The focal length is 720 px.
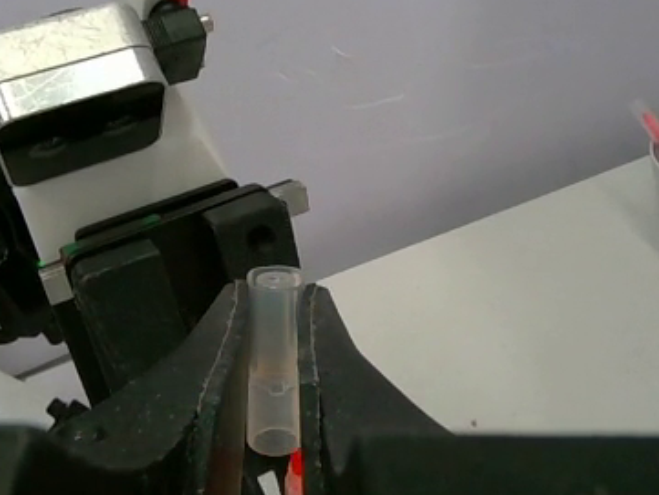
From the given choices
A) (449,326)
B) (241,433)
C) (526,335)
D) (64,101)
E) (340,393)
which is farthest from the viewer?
(449,326)

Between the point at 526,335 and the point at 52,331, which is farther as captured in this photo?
the point at 526,335

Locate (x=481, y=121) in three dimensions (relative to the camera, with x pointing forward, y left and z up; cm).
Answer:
(73.9, -15.6, 13.0)

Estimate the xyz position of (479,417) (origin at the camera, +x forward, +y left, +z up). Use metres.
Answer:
(0.546, -0.113, -0.128)

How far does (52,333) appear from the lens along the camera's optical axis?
307mm

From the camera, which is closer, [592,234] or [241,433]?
[241,433]

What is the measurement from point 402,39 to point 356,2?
5.8 centimetres

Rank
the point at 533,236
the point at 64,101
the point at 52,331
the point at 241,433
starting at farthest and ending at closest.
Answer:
the point at 533,236 → the point at 52,331 → the point at 64,101 → the point at 241,433

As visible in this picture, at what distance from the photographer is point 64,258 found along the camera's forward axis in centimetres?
18.6

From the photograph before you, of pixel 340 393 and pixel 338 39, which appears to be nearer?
pixel 340 393

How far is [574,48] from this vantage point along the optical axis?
2.336ft

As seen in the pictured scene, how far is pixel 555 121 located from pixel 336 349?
70.2cm

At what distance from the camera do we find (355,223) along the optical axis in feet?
2.561

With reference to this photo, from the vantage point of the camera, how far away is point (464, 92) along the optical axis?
720 mm

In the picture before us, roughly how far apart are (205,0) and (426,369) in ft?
1.248

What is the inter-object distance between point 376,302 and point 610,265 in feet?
0.703

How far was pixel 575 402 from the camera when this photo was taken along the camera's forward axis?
526 mm

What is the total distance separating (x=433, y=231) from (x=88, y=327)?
0.643m

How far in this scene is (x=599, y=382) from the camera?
532 millimetres

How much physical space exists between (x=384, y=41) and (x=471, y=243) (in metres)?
0.217

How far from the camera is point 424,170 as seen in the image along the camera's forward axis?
2.490 ft

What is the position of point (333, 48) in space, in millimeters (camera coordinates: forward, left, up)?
(678, -3, 190)

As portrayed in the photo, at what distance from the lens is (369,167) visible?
2.453 feet
